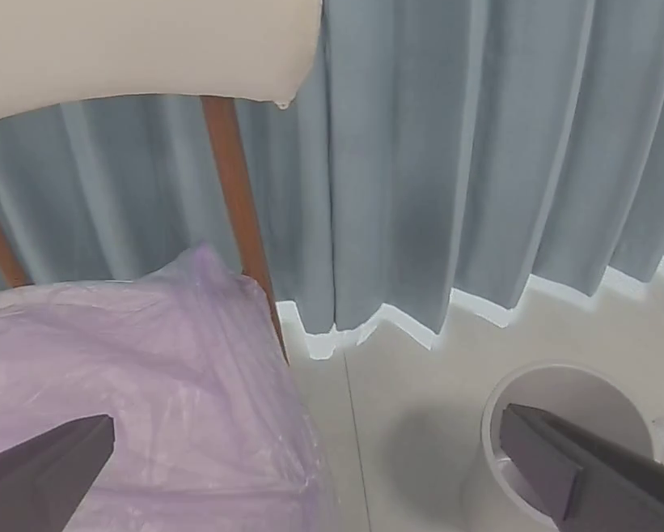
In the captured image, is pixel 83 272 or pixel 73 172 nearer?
pixel 73 172

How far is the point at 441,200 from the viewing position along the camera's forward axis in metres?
0.675

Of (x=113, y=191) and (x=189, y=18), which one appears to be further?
(x=113, y=191)

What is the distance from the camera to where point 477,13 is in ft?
1.557

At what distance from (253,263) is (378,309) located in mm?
525

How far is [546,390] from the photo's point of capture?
0.554m

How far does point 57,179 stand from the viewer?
0.611 meters

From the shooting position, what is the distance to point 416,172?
69.6 centimetres

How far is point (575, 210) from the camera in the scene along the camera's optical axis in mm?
812

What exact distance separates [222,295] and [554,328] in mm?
806

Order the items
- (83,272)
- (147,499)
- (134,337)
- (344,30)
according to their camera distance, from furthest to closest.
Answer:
(83,272), (344,30), (134,337), (147,499)

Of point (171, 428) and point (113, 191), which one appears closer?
point (171, 428)

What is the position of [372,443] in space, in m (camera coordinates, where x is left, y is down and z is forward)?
(-0.072, 0.308, 0.710)

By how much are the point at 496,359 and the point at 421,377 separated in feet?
0.539

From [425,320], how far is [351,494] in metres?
0.369

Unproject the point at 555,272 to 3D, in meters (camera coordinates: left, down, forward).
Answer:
(-0.522, 0.025, 0.926)

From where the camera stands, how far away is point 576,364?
530mm

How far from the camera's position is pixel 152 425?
23.8 centimetres

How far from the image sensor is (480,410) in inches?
29.51

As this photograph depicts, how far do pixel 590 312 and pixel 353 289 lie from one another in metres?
0.576

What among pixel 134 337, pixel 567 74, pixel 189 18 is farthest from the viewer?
pixel 567 74

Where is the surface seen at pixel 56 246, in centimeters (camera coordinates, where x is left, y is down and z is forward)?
(52.0, -2.5, 69.3)

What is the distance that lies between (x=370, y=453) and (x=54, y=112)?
751mm
